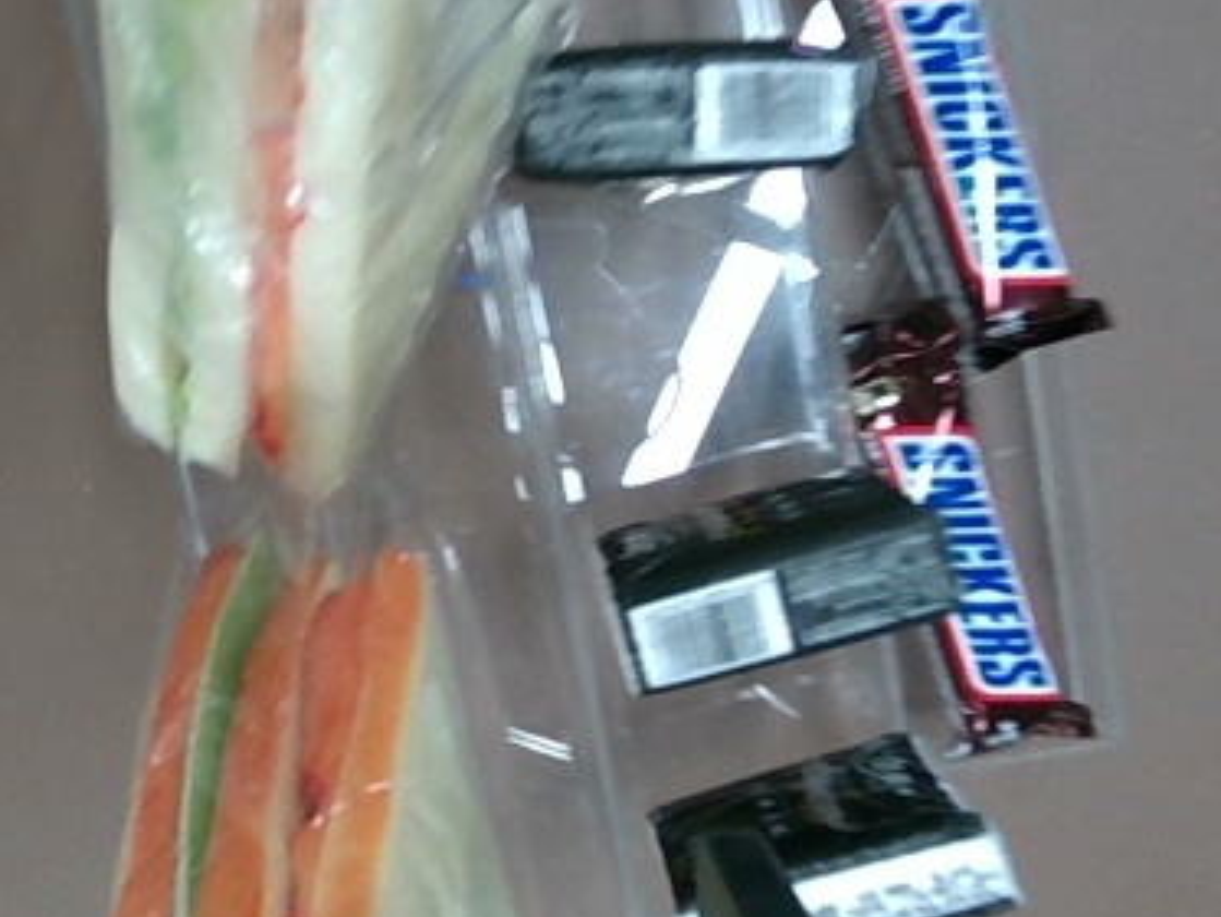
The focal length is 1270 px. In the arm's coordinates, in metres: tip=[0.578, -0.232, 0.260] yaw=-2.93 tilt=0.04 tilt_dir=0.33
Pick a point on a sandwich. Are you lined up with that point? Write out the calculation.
Sandwich: pixel (299, 885)
Where the gripper would land: (387, 663)
Error right in the image ≈ -0.011 m
Error up in the image ≈ -0.022 m
Image right, in the arm's axes = (cos(yaw), sin(yaw)) = (cos(-2.93), sin(-2.93)) = (-0.978, -0.210)
Image up, in the arm's axes = (-sin(yaw), cos(yaw)) = (0.210, -0.978)
Move = error right × image right + error up × image up = -0.011 × (-0.978, -0.210) + (-0.022) × (0.210, -0.978) = (0.006, 0.024) m
Goal = tip + move = (0.578, -0.232) + (0.006, 0.024) = (0.584, -0.208) m
Distance to move = √(0.006² + 0.024²) = 0.025 m
Lined up (within 0.02 m)? 0.025 ≥ 0.02, so no
